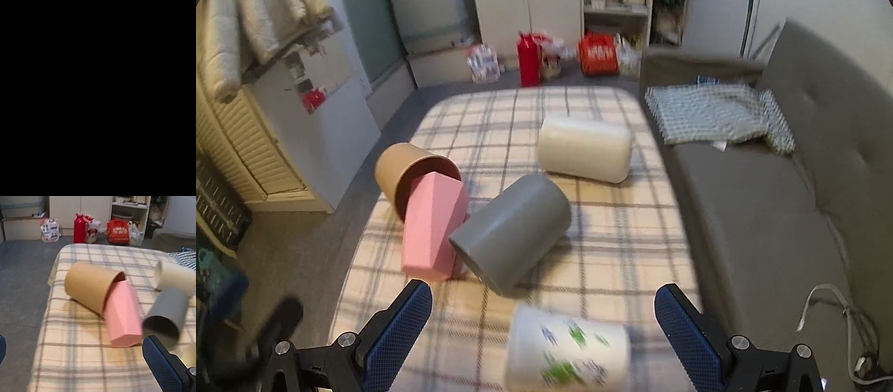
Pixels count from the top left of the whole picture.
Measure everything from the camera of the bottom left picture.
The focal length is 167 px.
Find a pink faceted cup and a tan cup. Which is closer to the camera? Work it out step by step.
Pink faceted cup: pixel (123, 317), depth: about 23.5 cm
Tan cup: pixel (92, 287), depth: about 26.7 cm
Compare the depths: 23.5 < 26.7
Answer: pink faceted cup
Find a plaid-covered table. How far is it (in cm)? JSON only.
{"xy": [80, 388], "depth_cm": 19.7}
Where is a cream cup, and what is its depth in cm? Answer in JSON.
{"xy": [174, 278], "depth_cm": 31.9}
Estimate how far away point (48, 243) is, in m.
1.810
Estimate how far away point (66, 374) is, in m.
0.214
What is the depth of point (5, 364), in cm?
71.3
